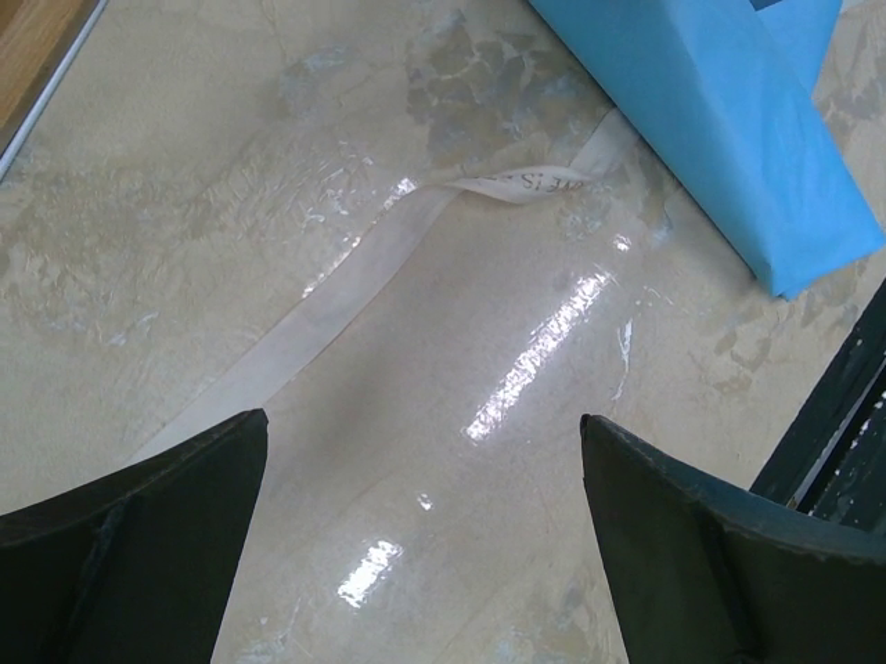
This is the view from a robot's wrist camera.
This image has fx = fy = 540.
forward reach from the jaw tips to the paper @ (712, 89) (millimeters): 190
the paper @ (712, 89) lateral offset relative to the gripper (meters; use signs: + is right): +0.14
